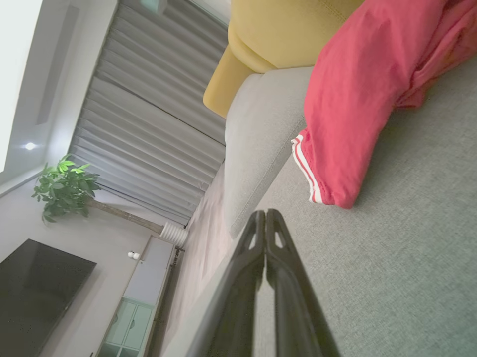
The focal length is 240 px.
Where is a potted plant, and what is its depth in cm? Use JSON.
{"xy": [64, 186], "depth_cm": 304.7}
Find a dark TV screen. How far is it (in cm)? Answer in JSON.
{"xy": [9, 292], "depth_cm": 205.9}
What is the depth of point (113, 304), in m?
2.597
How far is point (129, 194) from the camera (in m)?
4.162
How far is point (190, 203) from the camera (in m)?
4.401
